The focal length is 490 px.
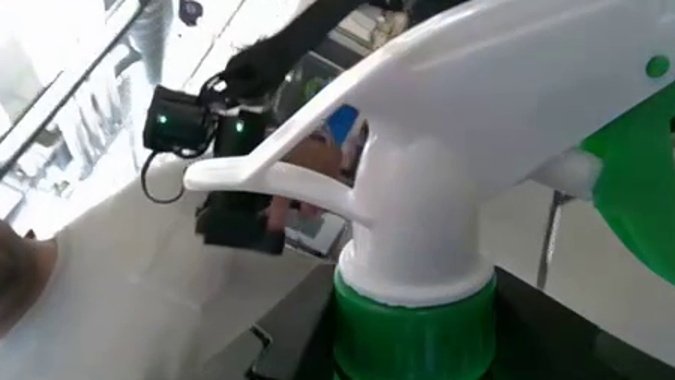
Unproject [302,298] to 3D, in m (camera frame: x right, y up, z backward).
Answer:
(-0.006, -0.019, -0.086)

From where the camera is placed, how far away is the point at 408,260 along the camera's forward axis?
0.078m

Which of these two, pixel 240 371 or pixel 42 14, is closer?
pixel 240 371

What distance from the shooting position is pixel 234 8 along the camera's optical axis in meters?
4.060

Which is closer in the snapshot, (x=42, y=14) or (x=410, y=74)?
(x=410, y=74)

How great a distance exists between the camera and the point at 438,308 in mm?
78

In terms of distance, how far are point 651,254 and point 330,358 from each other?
0.233ft

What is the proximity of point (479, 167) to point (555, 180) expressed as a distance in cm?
2.0

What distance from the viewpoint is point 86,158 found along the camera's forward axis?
3827 mm

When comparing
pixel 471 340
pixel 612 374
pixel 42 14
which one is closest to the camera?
pixel 612 374

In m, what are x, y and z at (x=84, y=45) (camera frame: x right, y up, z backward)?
(-1.353, 0.771, -2.722)

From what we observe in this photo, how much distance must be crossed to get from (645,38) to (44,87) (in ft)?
10.557

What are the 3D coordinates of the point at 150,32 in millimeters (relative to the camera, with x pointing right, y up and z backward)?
(-1359, 1148, -3687)

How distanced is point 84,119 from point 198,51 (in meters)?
1.007

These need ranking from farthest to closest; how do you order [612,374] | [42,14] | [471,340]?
[42,14] > [471,340] > [612,374]

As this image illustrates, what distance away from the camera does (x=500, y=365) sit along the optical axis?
3.40 inches

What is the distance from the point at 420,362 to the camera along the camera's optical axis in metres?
0.079

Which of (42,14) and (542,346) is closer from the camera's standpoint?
(542,346)

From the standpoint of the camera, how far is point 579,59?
7.0cm

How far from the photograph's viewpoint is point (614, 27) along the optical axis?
69mm

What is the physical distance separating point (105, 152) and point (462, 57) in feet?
14.121

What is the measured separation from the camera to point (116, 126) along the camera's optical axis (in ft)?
13.064
